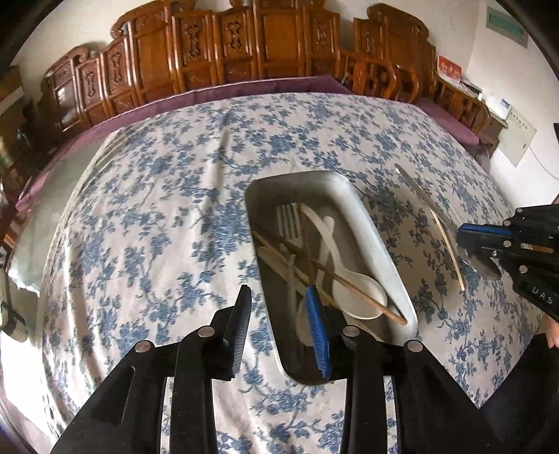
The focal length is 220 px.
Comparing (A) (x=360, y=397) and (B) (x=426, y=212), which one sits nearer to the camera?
(A) (x=360, y=397)

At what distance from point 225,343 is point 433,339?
0.780 ft

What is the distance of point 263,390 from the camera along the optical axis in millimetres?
164

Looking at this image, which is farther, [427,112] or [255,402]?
[427,112]

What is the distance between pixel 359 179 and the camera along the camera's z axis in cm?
31.5

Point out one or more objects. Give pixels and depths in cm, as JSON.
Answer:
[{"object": "white fork", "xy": [290, 224], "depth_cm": 25.3}, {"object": "loose chopstick", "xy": [451, 251], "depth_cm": 24.0}, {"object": "spoon", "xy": [425, 196], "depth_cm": 30.3}, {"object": "metal tray", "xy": [367, 224], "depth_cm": 20.7}, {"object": "tablecloth", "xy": [157, 210], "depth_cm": 28.0}]

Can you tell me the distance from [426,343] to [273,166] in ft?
1.073

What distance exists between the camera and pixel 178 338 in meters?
0.187

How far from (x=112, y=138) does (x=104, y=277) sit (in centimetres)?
46.5

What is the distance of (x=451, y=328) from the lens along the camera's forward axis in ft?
0.606

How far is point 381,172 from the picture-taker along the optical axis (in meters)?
0.329

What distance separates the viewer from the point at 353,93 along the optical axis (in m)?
0.824

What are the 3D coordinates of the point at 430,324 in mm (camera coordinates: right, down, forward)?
(178, 102, 191)

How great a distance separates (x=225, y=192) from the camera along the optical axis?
29.6cm

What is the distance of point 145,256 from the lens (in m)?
0.238

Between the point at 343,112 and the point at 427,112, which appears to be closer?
the point at 343,112

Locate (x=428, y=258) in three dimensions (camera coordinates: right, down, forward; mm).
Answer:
(201, 28, 239)

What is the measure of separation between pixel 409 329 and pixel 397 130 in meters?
0.477
